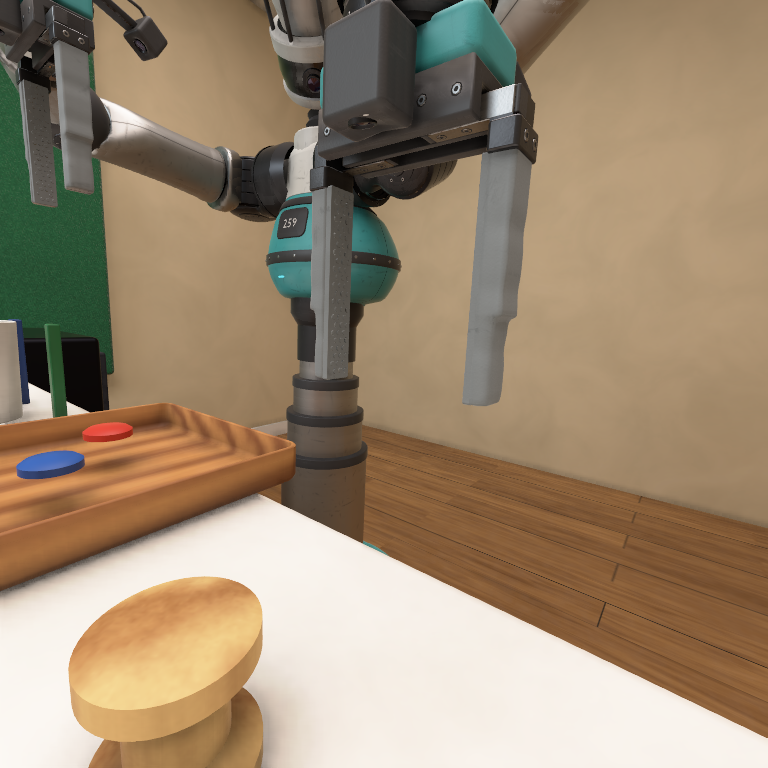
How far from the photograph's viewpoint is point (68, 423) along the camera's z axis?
0.454 metres

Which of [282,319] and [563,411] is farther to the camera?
[282,319]

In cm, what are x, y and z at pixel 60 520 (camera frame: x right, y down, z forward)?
(-19.2, 8.1, 24.2)

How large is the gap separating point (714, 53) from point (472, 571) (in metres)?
2.496

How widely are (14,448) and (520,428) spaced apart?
8.177ft

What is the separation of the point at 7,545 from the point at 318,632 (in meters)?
0.177

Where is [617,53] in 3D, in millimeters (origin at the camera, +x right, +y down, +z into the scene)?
(1180, -1670, 2064)

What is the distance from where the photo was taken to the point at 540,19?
14.67 inches

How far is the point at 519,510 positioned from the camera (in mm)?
1974

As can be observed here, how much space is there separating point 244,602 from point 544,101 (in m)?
2.874

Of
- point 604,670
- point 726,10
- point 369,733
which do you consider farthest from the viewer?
point 726,10

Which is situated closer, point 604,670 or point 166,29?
point 604,670

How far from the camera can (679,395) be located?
205.8 centimetres

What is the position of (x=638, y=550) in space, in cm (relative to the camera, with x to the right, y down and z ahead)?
(103.9, 68.0, 166.9)

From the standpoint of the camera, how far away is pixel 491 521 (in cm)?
185.4

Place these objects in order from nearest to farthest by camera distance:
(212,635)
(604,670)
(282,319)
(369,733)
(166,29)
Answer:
(212,635), (369,733), (604,670), (166,29), (282,319)

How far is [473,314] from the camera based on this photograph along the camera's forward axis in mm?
167

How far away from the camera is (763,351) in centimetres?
185.2

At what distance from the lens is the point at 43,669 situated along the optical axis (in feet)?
0.592

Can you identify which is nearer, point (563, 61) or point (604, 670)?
point (604, 670)

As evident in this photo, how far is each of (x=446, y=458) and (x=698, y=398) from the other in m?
1.376

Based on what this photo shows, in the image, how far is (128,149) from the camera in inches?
22.37

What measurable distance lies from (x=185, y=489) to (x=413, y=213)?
2894 mm
